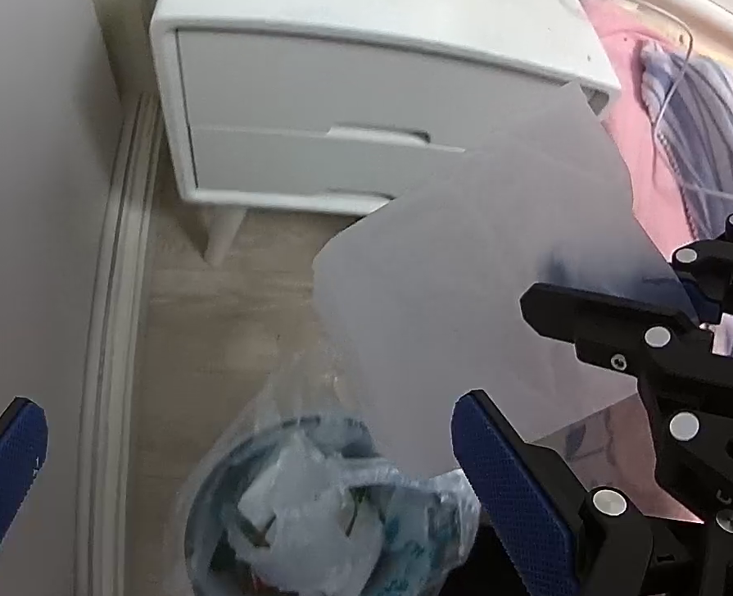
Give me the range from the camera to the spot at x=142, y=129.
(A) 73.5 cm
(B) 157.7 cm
A
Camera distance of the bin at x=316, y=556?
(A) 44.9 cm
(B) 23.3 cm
A
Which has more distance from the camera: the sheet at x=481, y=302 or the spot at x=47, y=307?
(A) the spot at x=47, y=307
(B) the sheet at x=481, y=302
A
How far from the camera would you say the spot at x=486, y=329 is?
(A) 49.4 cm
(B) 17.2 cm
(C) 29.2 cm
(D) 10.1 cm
B
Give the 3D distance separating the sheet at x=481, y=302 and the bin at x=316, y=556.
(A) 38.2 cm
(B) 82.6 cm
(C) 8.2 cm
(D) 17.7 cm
A
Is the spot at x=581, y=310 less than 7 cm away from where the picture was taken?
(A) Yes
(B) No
B
